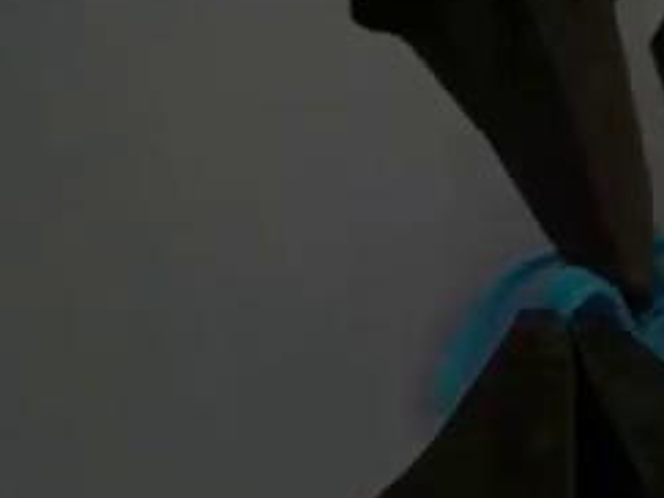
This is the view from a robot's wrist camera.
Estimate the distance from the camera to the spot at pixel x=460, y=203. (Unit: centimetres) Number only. 27.2
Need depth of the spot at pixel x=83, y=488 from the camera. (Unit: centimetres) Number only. 22.8
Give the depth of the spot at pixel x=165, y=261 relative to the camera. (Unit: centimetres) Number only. 27.2
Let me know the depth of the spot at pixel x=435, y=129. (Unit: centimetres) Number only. 29.4
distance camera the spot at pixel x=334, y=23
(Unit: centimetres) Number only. 33.8
